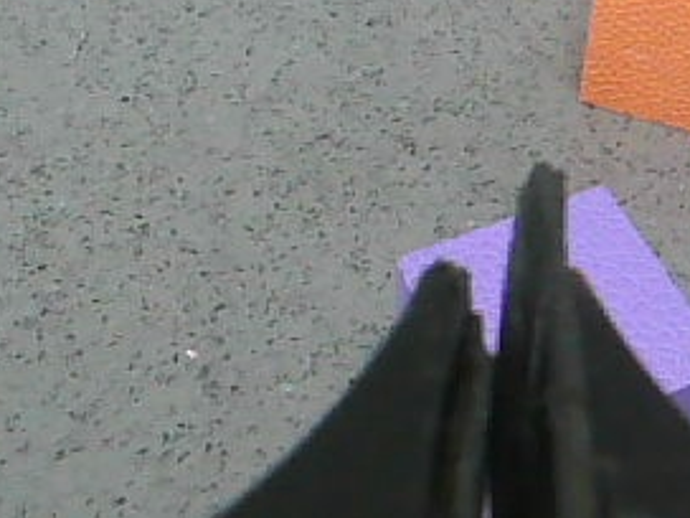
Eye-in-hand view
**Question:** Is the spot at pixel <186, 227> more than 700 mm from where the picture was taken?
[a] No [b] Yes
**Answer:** a

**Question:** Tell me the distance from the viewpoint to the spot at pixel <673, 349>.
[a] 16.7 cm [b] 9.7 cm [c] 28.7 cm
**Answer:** c

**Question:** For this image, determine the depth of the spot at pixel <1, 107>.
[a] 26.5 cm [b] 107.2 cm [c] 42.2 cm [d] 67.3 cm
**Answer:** c

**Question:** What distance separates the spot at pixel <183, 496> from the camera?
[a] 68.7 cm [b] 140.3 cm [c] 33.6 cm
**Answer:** c

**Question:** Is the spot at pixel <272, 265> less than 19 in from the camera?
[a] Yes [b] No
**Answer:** a

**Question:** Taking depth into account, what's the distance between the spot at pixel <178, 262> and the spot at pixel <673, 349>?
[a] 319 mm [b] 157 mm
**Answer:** b

